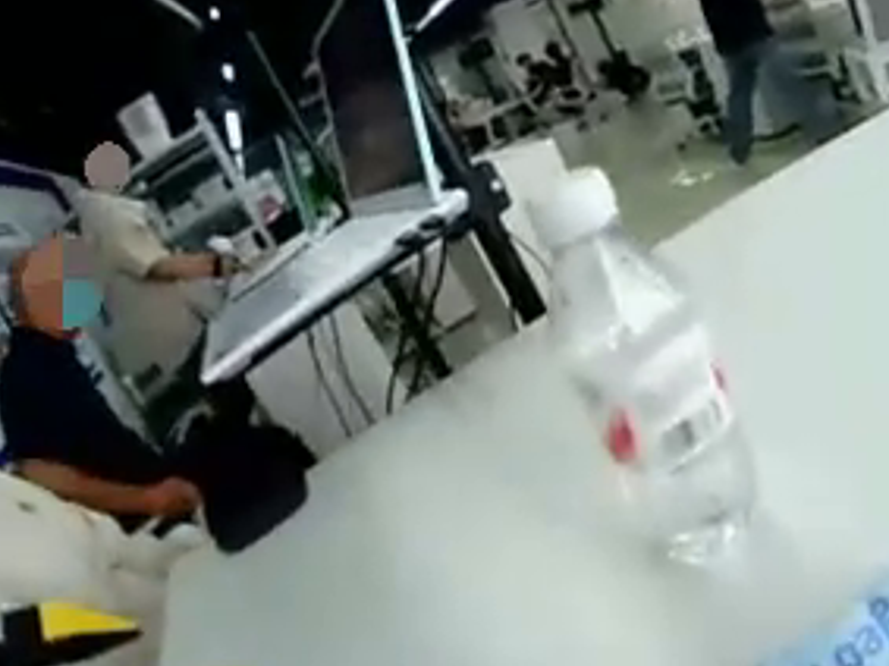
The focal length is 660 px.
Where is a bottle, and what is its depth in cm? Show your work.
Position in the image: (632, 340)
Edge pixels: (582, 393), (708, 335)
Span in pixels = √((708 − 582)² + (393 − 335)²) = 139 px
Actual span ≈ 5.3 cm
Distance from the camera = focal length × actual span ÷ span in pixels = 660 × 5.3 ÷ 139 = 25.2 cm
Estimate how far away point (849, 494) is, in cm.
27.9
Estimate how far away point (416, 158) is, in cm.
53.5
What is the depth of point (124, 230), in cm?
210.0
